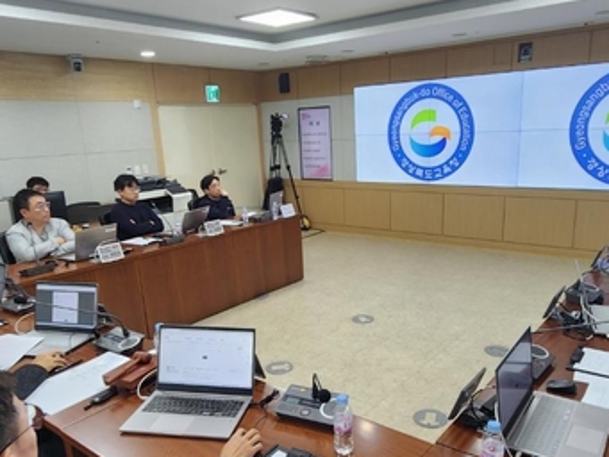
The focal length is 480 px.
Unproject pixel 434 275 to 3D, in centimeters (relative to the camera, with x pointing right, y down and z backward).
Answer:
(152, 57, -544)

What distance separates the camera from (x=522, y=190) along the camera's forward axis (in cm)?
607

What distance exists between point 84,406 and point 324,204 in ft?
21.3

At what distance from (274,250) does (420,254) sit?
2263 millimetres

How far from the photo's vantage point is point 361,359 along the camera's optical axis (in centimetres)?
350

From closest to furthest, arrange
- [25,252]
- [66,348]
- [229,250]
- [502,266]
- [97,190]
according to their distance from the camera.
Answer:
[66,348] < [25,252] < [229,250] < [502,266] < [97,190]

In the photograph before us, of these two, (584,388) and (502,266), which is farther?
(502,266)

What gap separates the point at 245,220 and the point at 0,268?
2.29m

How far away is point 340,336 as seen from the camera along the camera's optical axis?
3.94 meters

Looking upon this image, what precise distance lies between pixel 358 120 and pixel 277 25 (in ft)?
7.40

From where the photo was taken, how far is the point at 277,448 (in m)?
1.50

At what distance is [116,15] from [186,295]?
2761 millimetres

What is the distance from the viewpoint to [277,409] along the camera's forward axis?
5.55 feet

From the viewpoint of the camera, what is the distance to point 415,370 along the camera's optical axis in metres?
3.29

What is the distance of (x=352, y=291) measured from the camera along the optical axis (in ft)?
16.6

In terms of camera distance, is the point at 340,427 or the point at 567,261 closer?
the point at 340,427

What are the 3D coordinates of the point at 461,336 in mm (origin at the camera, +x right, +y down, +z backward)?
(1289, 890, -3781)

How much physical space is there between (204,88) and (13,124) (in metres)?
2.72

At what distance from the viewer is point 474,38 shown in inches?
234

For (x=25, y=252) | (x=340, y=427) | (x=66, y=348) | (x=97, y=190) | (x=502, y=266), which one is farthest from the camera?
(x=97, y=190)

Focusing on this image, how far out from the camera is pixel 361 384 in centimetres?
313

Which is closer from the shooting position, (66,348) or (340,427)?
(340,427)

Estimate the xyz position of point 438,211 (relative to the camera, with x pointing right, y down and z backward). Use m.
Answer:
(1.95, -0.21, -6.84)
